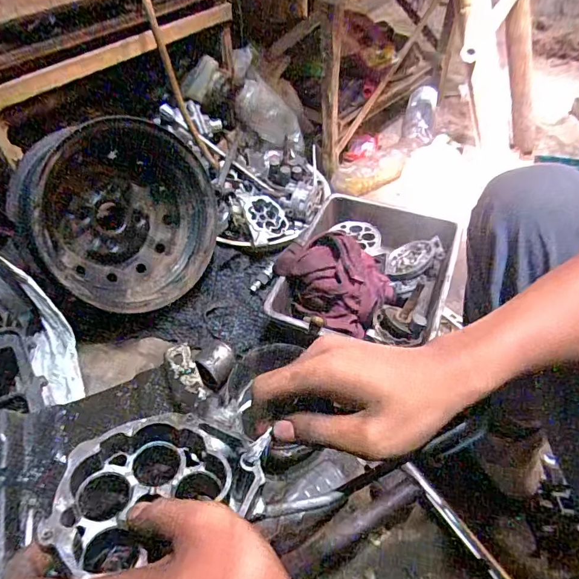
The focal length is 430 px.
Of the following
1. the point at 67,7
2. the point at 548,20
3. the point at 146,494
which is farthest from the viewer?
the point at 548,20

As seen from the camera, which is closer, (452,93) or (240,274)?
(240,274)

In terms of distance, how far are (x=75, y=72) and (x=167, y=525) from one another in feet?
2.714

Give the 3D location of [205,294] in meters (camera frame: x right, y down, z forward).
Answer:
(-0.187, 0.010, 0.951)

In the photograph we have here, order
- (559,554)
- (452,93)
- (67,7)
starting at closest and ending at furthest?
(559,554)
(67,7)
(452,93)

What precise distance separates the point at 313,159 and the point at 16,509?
972 millimetres

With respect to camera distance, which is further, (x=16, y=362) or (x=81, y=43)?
(x=81, y=43)

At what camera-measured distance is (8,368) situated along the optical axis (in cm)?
62.6

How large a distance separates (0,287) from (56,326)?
107 mm

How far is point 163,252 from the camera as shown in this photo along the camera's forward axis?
95.4cm

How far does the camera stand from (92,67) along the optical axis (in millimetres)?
792

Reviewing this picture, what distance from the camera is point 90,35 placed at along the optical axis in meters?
0.755

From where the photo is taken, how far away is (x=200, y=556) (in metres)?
0.196

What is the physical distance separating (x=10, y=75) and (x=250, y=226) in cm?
50.2

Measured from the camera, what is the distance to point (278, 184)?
1086 mm

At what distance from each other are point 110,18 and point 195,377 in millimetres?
710

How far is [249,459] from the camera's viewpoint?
0.266 meters

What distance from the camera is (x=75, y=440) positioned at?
35.4cm

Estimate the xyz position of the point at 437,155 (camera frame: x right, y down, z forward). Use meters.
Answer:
(0.546, -0.493, 1.582)

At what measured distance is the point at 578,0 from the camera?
1.778m

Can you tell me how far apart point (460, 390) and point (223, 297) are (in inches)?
28.23

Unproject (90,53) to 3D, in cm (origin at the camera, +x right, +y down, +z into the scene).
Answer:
(-35.6, -42.3, 77.2)

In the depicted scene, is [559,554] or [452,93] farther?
[452,93]
